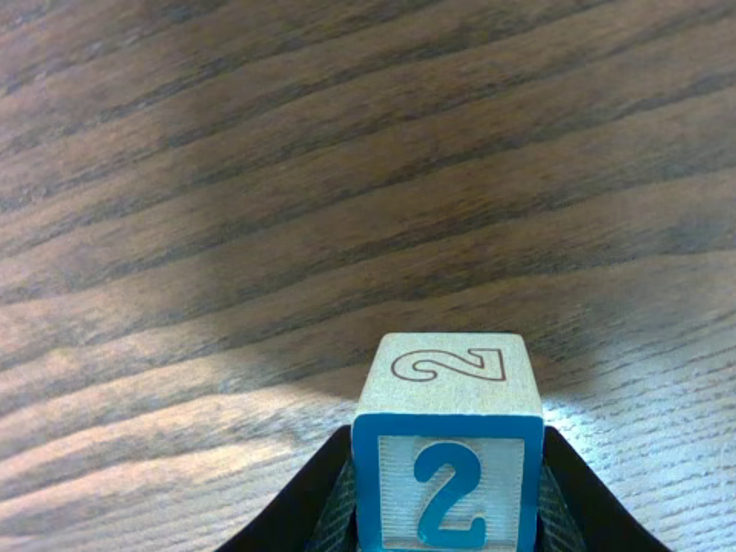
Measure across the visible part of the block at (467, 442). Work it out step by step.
Actual span ≈ 2.8 cm
Edges: (353, 442), (542, 442)
Span in the image = 542 - 353 = 189 px
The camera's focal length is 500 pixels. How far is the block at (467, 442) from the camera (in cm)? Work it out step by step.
Distance from the camera = focal length · actual span / span in the image = 500 · 2.8 / 189 = 7.4 cm
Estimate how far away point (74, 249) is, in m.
0.103
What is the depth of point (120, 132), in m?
0.096
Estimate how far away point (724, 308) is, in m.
0.101
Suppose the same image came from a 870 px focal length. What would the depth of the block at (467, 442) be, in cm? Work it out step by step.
Distance from the camera = focal length · actual span / span in the image = 870 · 2.8 / 189 = 12.9 cm
